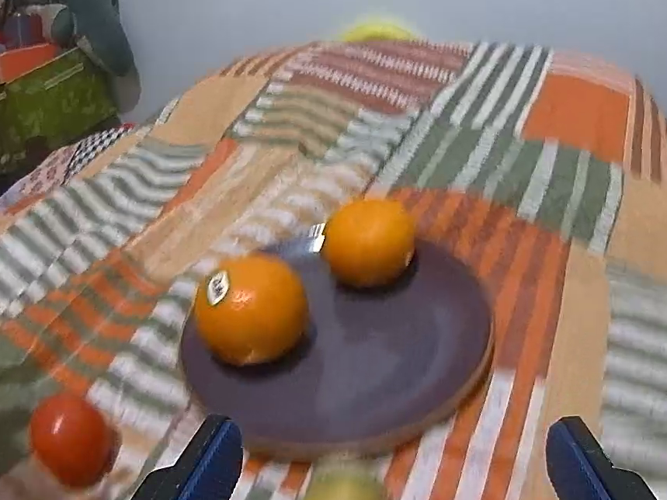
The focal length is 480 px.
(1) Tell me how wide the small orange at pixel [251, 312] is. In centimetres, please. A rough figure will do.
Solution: about 6 cm
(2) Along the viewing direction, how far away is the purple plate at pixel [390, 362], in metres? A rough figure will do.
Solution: about 0.27 m
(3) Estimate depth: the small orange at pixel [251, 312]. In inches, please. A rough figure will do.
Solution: about 10 in
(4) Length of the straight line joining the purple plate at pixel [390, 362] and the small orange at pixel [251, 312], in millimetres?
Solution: about 82 mm
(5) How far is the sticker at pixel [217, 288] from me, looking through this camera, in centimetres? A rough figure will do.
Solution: about 25 cm
